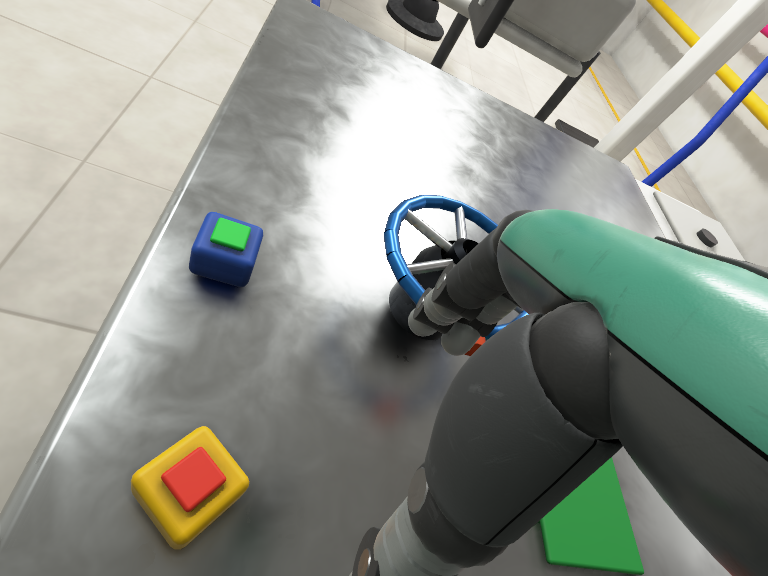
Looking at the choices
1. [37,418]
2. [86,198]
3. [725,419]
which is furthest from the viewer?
[86,198]

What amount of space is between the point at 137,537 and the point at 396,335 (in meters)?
0.301

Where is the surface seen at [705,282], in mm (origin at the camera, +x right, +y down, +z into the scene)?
(57, -1, 77)

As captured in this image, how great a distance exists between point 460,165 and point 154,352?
0.611 m

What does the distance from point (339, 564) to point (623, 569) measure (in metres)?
0.312

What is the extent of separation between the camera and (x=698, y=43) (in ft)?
9.239

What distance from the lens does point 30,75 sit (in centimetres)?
156.3

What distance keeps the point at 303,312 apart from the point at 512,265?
0.361 meters

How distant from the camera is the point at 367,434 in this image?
420 mm

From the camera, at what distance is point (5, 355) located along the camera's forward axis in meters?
1.052

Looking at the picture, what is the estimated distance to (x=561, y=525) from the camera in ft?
1.464

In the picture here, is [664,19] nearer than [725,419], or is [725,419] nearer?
[725,419]

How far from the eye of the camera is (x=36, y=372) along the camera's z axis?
3.476 feet

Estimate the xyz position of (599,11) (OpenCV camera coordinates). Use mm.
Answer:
(809, -1038, 1611)

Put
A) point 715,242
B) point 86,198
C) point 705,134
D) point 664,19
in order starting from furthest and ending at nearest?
1. point 664,19
2. point 705,134
3. point 715,242
4. point 86,198

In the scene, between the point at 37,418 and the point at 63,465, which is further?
the point at 37,418

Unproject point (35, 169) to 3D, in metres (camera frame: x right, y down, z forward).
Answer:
(-1.107, -0.376, 1.363)

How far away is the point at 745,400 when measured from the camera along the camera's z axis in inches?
2.37

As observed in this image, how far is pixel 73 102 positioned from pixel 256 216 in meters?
1.568

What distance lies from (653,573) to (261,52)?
906 millimetres

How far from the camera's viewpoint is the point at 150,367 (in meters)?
0.370

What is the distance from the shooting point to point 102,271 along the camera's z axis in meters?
1.271

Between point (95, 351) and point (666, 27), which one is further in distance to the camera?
point (666, 27)
